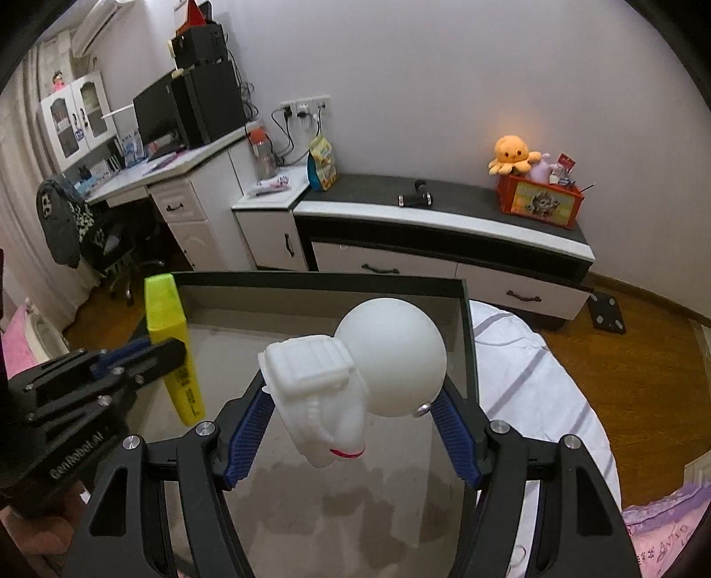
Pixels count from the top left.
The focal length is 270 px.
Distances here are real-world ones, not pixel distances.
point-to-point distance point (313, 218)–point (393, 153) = 0.458 m.
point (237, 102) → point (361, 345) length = 1.331 m.
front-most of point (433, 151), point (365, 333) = Point (365, 333).
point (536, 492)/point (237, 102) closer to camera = Point (536, 492).
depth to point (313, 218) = 0.991 m.
